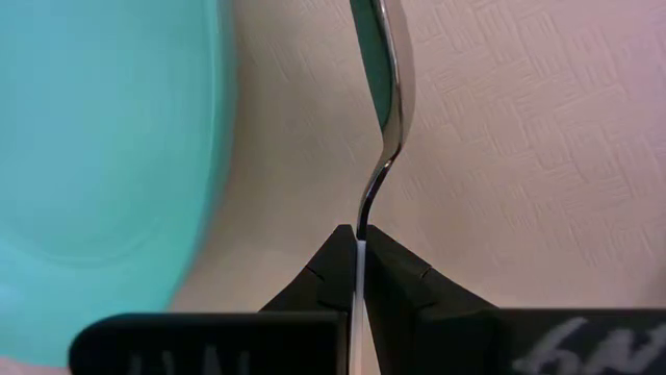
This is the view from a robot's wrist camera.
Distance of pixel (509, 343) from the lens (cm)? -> Roughly 3.6 centimetres.
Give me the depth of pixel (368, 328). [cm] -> I'd estimate 12.6 centimetres.
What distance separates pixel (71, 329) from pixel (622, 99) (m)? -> ~0.229 metres
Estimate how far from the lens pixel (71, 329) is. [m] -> It's 0.159 metres away.
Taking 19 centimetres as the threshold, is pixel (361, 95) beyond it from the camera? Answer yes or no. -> no
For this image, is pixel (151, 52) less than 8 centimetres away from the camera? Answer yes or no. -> no
